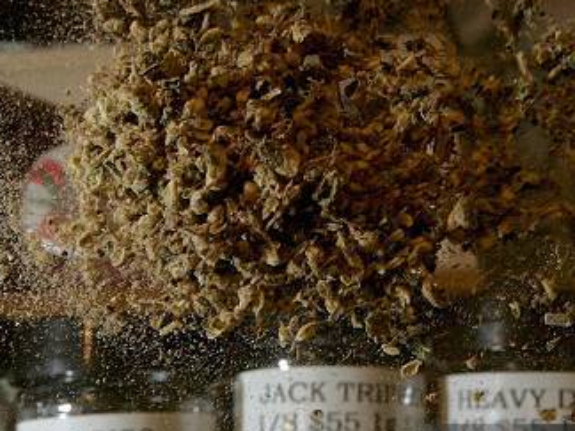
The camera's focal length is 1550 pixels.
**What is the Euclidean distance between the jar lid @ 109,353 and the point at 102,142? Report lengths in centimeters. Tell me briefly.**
I'd say 7.9 centimetres.

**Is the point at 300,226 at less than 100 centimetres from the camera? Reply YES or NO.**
YES.

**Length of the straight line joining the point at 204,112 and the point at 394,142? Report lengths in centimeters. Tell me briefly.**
Looks like 7.1 centimetres.

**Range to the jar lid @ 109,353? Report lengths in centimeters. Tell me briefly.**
Roughly 59.0 centimetres from the viewpoint.

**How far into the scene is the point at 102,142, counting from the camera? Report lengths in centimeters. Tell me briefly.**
I'd say 58.1 centimetres.

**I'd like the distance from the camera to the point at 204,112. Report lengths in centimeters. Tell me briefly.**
Roughly 56.8 centimetres.

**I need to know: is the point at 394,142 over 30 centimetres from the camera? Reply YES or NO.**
YES.

